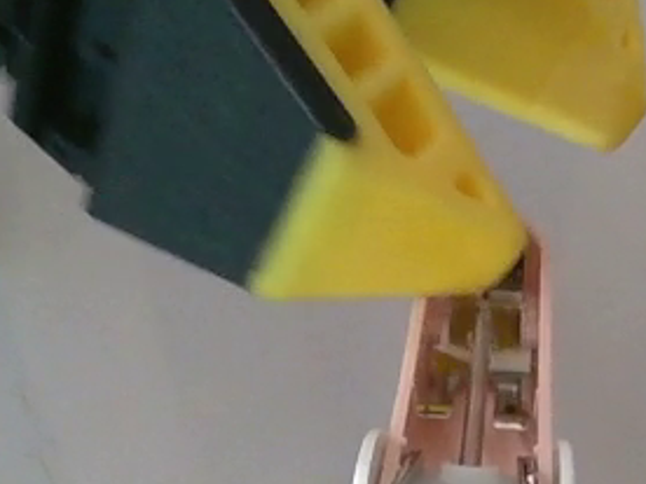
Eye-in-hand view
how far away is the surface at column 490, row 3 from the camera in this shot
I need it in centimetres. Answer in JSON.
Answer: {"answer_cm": 18.5}
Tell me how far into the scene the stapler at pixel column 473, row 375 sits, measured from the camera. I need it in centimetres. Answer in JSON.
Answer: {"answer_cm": 10.6}
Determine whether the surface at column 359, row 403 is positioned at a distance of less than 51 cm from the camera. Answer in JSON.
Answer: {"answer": true}
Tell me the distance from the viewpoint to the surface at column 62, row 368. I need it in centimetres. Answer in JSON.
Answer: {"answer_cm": 38.5}
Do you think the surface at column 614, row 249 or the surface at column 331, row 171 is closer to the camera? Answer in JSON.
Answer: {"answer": "surface at column 331, row 171"}
